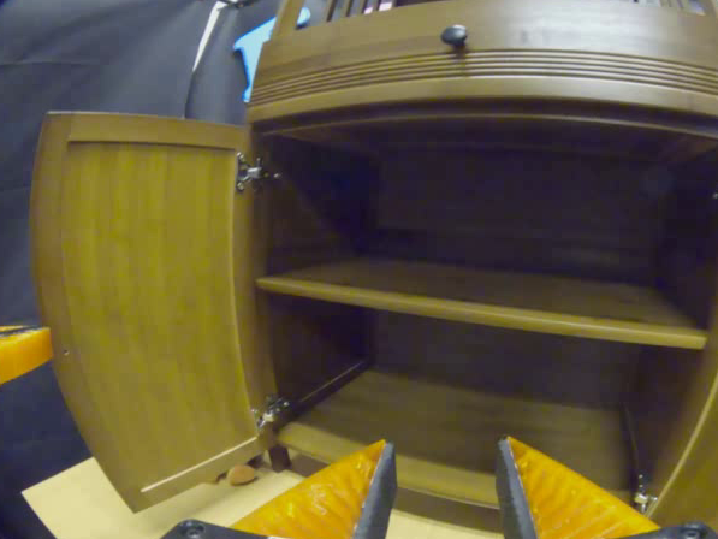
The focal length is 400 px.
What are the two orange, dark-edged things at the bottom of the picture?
They are the fingers of the gripper.

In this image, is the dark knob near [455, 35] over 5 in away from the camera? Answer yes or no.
Yes

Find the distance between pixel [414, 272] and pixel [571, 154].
Around 14 in

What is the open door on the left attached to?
It is attached by metal hinges to the left side of the wooden cabinet.

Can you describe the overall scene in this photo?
A brown wooden cabinet stands open against a dark cloth backdrop, showing an empty interior divided by a shelf. Its left door is swung wide open, and two orange gripper fingers reach in from the bottom of the picture.

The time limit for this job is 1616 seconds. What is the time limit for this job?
The time limit is 1616 seconds.

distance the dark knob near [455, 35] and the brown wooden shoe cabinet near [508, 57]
Around 2 in

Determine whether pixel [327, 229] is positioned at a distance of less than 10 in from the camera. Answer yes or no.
No

